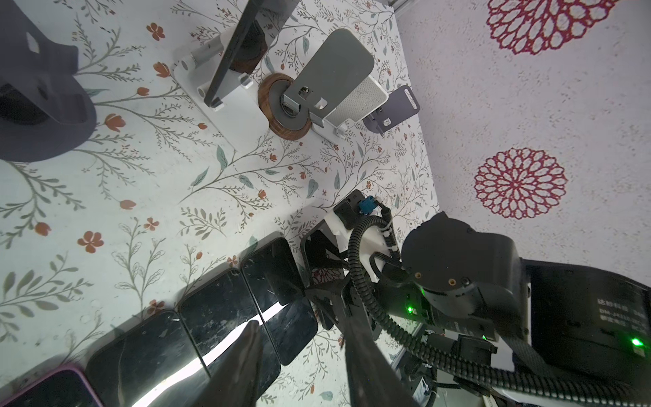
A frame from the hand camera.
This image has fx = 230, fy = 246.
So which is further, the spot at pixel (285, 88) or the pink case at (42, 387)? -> The spot at pixel (285, 88).
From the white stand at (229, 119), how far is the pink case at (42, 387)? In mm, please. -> About 272 mm.
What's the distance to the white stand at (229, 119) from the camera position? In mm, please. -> About 283 mm.
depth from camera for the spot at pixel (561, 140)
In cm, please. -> About 50.0 cm.
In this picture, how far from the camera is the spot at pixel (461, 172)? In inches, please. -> About 25.6 in.
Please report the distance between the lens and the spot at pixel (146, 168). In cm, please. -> About 23.1 cm.
